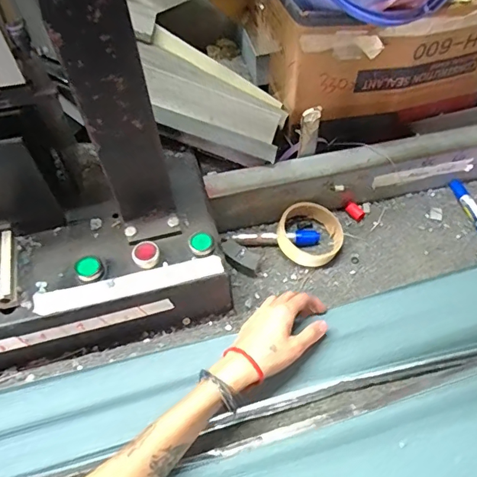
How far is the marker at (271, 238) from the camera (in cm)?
61.5
